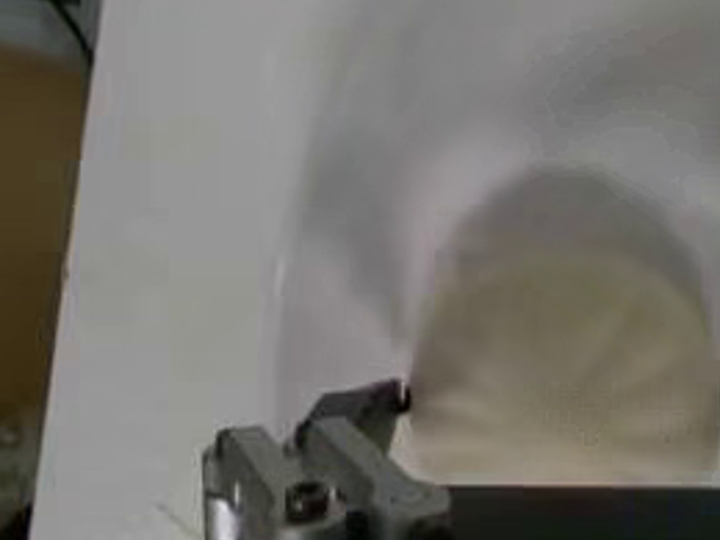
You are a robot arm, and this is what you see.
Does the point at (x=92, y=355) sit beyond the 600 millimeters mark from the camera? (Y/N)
N

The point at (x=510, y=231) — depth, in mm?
244 millimeters

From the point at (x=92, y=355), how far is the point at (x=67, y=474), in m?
0.038 meters

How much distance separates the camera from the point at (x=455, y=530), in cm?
15.8 centimeters

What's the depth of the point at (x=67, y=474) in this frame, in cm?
30.0 centimeters

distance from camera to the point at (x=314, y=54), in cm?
25.8 centimeters

